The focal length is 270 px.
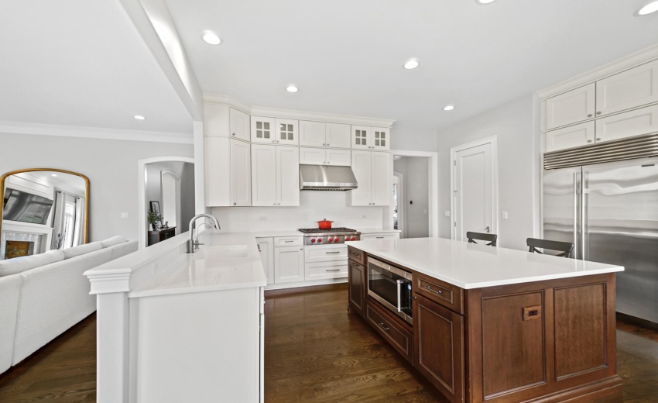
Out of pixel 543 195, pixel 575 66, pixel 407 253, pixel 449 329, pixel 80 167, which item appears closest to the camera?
pixel 449 329

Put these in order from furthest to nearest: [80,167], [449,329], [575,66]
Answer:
1. [80,167]
2. [575,66]
3. [449,329]

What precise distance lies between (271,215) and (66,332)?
8.70ft

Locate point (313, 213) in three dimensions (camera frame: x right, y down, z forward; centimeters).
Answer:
(-26, 21, 468)

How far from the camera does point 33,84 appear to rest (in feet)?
9.19

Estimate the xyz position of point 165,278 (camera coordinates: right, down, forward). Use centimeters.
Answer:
(-89, 42, 149)

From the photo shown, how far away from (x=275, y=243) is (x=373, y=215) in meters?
1.93

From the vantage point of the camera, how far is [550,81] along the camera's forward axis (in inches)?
126

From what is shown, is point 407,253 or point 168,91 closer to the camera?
point 407,253

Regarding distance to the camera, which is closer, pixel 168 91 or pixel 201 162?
pixel 168 91

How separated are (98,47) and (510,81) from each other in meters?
4.05

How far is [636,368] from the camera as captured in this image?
2002 mm

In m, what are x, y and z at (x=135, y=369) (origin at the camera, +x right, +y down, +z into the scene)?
(-0.91, 0.79, 1.28)

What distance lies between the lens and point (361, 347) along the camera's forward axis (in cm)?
234

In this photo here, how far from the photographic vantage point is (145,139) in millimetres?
4648

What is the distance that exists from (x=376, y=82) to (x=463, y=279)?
2530 millimetres

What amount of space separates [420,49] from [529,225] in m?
2.64

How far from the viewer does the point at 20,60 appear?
2307 millimetres

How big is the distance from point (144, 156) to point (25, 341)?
3.19m

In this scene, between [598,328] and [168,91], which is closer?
[598,328]

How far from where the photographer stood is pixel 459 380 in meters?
1.48

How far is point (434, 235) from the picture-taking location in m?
5.31

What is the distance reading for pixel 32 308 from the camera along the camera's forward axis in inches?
88.4
